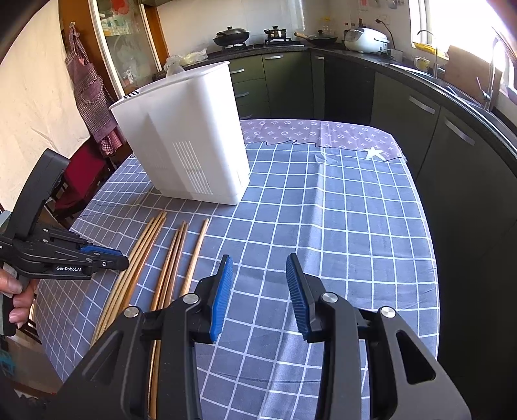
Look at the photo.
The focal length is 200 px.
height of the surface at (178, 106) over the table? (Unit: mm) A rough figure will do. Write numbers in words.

One hundred thirty-five millimetres

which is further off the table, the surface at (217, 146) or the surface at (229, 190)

The surface at (217, 146)

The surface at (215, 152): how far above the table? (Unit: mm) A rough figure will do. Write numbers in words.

Eighty-one millimetres

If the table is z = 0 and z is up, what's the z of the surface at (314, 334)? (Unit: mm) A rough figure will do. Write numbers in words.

Ninety-three millimetres

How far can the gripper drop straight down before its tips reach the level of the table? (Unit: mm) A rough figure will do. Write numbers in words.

Fifty-four millimetres

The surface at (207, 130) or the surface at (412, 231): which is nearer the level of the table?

The surface at (412, 231)

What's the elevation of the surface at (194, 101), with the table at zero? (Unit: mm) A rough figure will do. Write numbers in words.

One hundred thirty-five millimetres

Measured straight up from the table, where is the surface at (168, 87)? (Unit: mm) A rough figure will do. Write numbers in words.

One hundred fifty-four millimetres

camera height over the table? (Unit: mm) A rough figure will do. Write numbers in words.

One hundred seventy-five millimetres

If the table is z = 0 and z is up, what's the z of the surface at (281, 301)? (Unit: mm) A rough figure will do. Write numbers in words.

Zero millimetres

